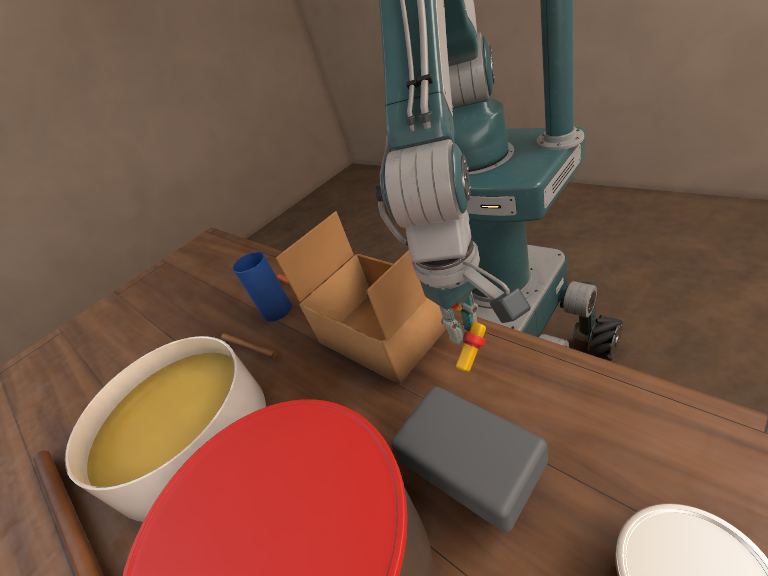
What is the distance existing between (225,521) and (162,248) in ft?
8.088

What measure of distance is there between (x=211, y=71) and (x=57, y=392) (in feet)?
7.282

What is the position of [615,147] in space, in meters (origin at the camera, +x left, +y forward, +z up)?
(-1.118, 2.014, 0.678)

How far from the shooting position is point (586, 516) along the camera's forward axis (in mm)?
407

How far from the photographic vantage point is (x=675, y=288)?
1.539m

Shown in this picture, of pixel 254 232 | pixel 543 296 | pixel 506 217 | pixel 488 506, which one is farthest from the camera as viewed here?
pixel 254 232

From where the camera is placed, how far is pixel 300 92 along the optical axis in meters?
2.886

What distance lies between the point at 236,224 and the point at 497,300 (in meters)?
2.679

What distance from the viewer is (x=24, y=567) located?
1.755 ft

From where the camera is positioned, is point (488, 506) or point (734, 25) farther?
point (734, 25)

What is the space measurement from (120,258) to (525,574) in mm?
2553

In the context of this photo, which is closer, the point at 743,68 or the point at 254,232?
the point at 743,68

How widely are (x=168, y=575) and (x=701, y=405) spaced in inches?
21.41

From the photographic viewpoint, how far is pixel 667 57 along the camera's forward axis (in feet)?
5.487

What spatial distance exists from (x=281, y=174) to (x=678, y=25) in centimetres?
229.3

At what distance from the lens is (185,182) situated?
8.134 feet

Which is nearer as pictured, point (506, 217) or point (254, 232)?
point (506, 217)

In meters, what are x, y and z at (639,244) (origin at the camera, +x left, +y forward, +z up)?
(-1.081, 1.766, 0.184)

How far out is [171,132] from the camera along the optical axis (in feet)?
7.731

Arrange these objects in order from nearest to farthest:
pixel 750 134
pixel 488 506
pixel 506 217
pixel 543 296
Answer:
pixel 488 506, pixel 506 217, pixel 543 296, pixel 750 134

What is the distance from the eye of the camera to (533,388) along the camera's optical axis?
528 mm

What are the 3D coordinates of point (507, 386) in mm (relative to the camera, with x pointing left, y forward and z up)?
(-160, 541, -128)

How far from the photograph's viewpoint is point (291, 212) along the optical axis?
117.55 inches
